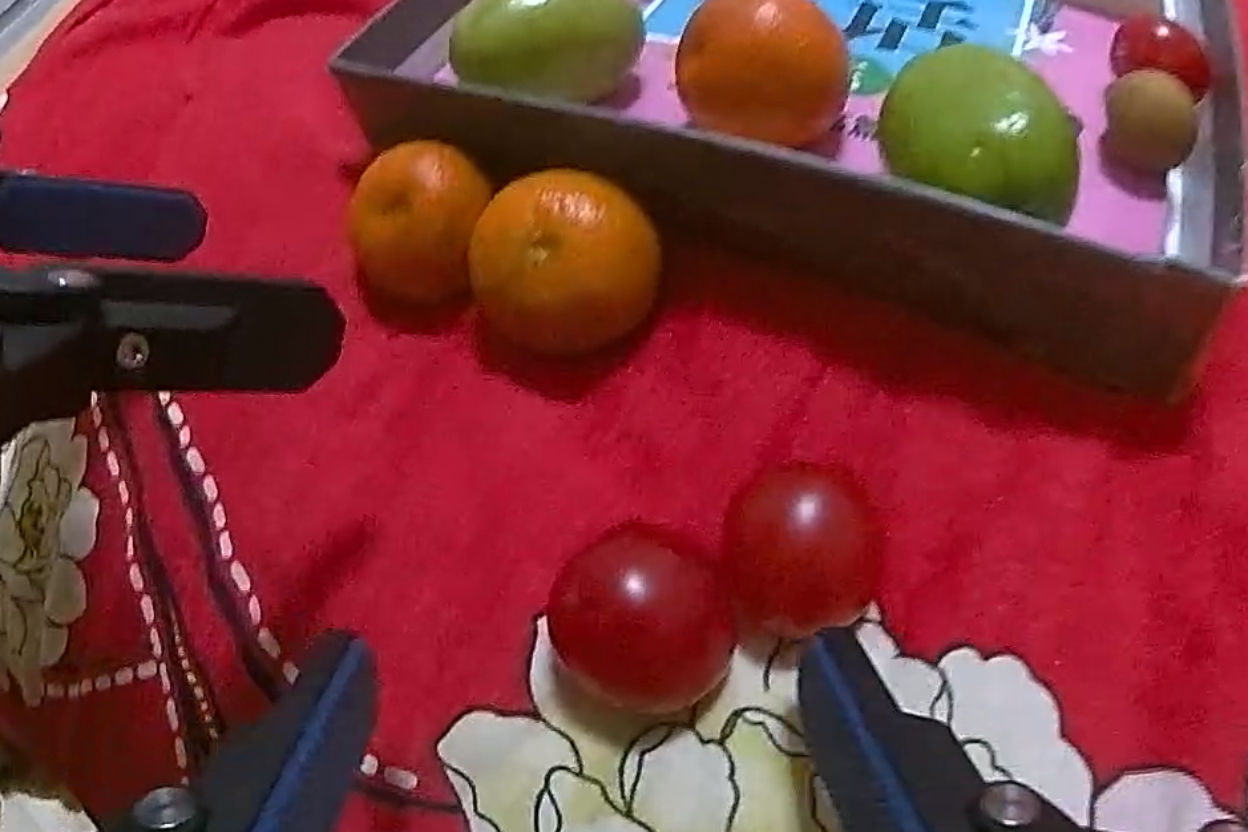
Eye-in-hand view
Query: If a line-scan sensor read this frame column by column starting from the left edge, which would it capture first, the red tomato at pixel (1150, 43) or the cherry tomato at pixel (641, 625)? Format: JSON
Result: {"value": "the cherry tomato"}
Query: Turning the picture a quarter turn clockwise, is the cherry tomato at pixel (641, 625) then above or below the red tomato at pixel (1150, 43)? Format: JSON
Result: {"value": "above"}
